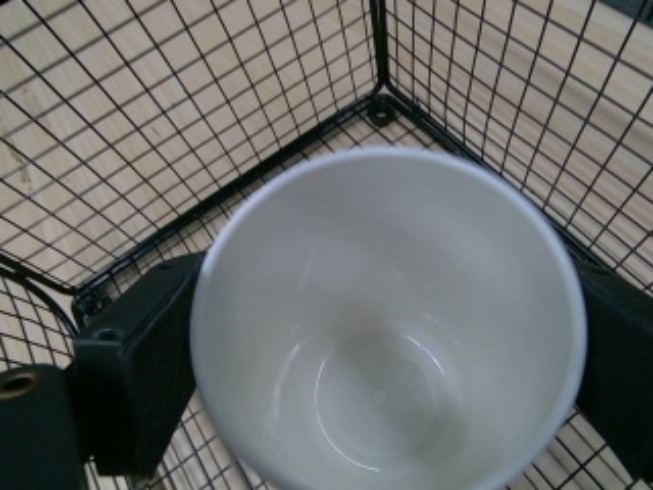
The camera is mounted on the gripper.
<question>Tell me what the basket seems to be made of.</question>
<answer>black metal wire</answer>
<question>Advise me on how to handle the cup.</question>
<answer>grip gently and avoid dropping it</answer>
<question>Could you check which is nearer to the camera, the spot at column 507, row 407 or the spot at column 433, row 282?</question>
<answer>The spot at column 507, row 407</answer>
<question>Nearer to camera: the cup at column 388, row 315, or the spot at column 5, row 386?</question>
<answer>The spot at column 5, row 386</answer>
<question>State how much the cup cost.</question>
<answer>I can't tell the cup's price from the photo.</answer>
